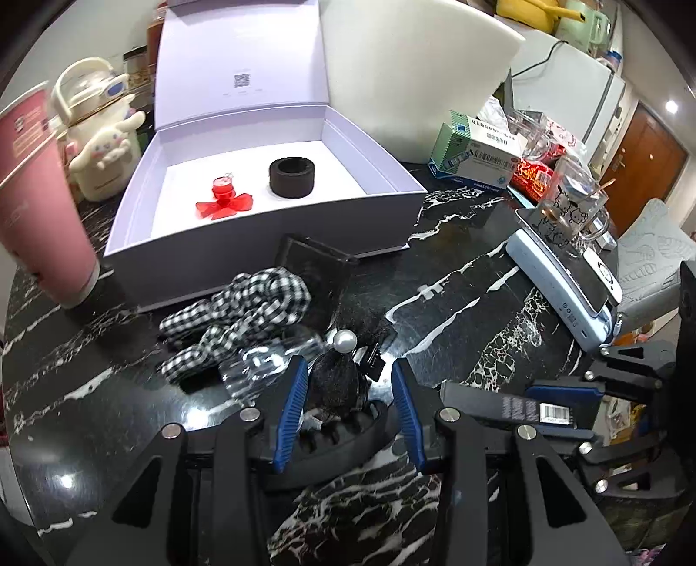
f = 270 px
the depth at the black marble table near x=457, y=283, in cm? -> 21.0
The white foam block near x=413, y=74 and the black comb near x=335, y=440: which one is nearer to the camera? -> black comb
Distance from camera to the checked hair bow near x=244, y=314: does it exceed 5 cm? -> Yes
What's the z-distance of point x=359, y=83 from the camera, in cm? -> 25.5
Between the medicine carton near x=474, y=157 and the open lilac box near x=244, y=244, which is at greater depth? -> medicine carton
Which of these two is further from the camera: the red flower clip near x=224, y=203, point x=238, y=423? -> red flower clip near x=224, y=203
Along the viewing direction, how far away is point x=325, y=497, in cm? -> 11.0
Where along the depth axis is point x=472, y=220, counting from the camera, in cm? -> 27.2
